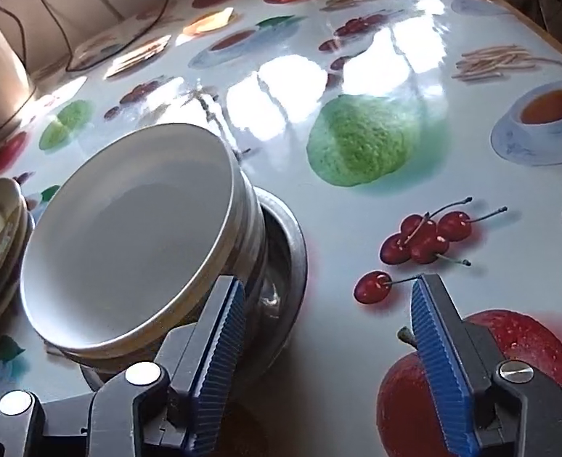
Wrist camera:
How far is the point at (x=250, y=12) beyond the point at (x=264, y=414) as seen from the camera (cm)? Just the number.

29.3

i need the depth for the point at (x=501, y=20)
(in cm) Just the number.

29.7

How far off is the point at (x=539, y=46) from whoever took this picture (cm)? Just the number.

26.3

Please compute the straight-line distance between the point at (x=501, y=20) and the point at (x=388, y=18). (in cm) Just the number.

10.5

What's the z-distance of the point at (x=388, y=18) from the camera (cm)? Just the number.

36.0

Now find how far the point at (x=539, y=46) is from the point at (x=250, y=12). (in cm) Just the number.

34.0

